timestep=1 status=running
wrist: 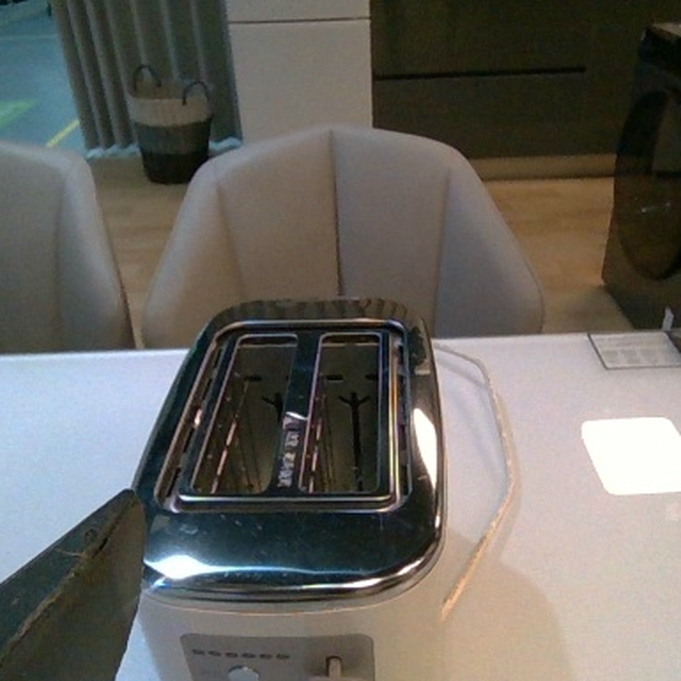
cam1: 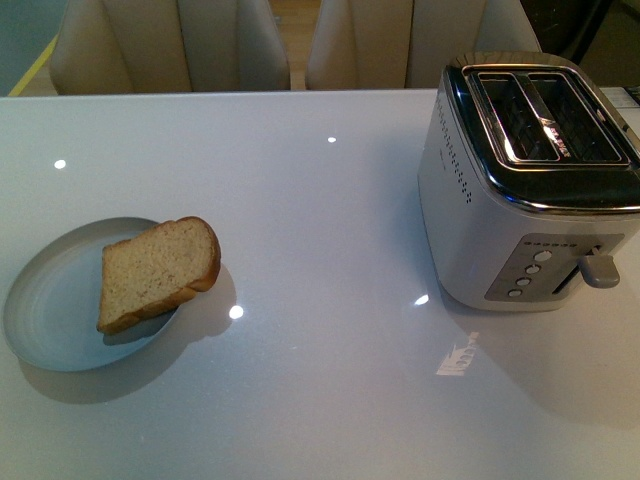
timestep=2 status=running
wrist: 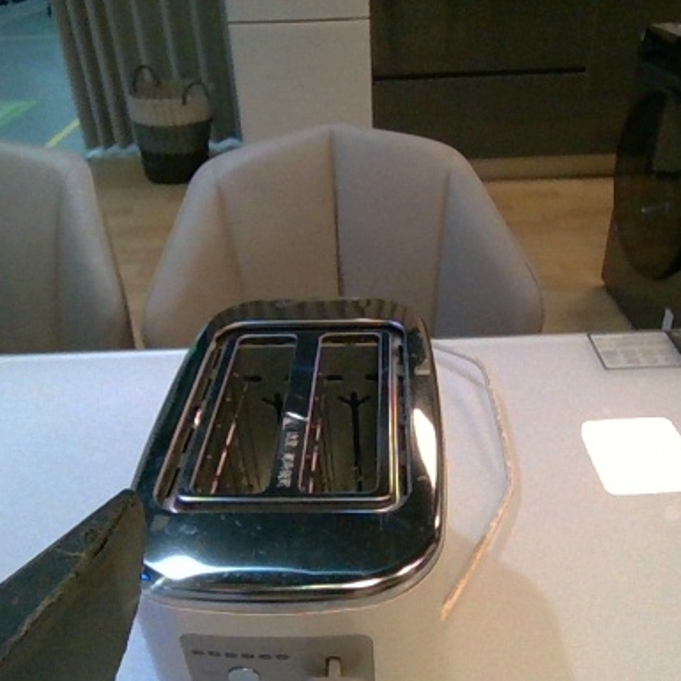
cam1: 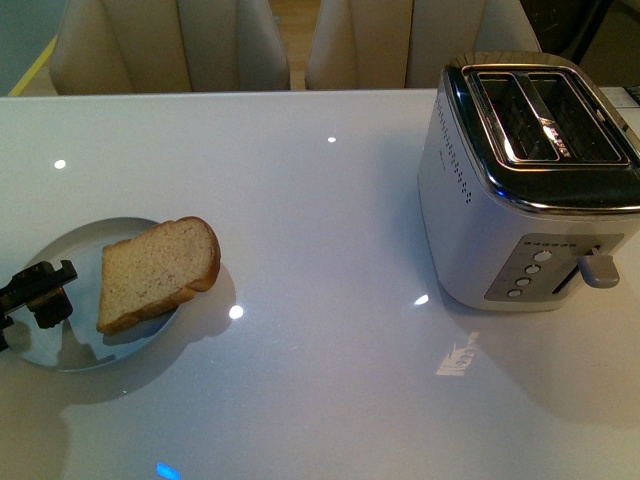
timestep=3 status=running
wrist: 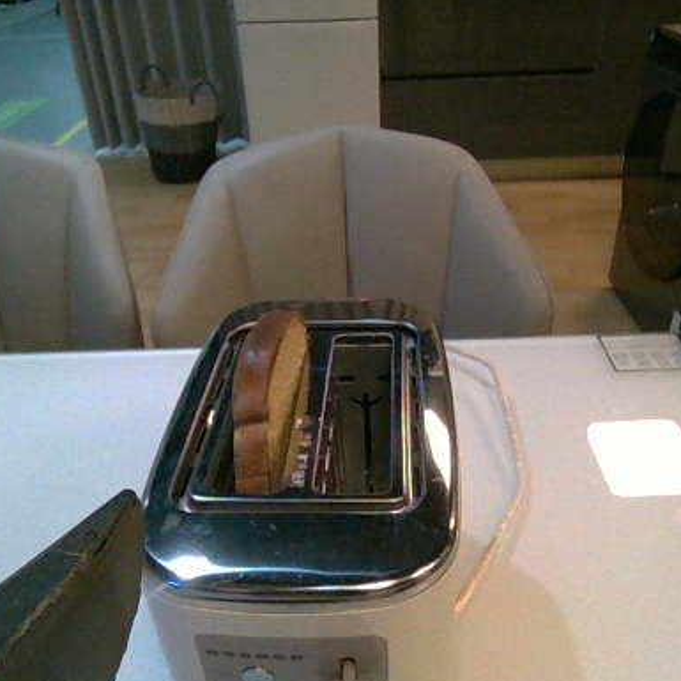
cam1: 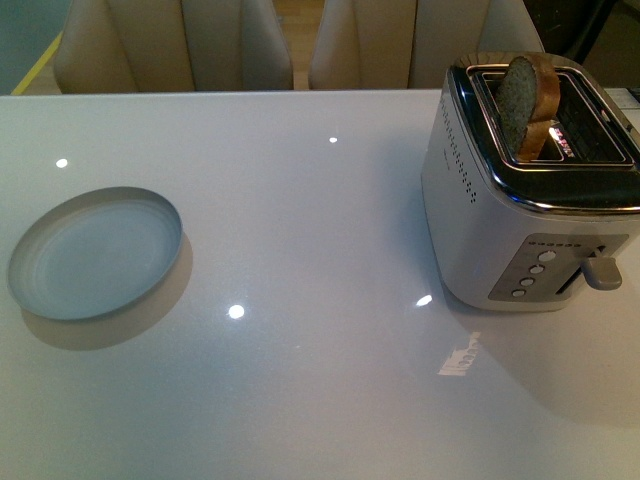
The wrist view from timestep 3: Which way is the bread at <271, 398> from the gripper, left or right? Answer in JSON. {"value": "left"}
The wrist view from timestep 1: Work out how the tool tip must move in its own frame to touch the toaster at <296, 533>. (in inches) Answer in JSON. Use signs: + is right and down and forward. {"right_in": -1.7, "down_in": 5.8, "forward_in": 5.9}
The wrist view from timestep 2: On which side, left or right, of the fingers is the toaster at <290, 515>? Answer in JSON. {"value": "left"}
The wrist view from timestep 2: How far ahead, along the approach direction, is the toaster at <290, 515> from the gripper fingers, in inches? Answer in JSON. {"value_in": 6.3}
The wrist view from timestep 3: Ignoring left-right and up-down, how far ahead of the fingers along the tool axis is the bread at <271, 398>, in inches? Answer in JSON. {"value_in": 8.5}
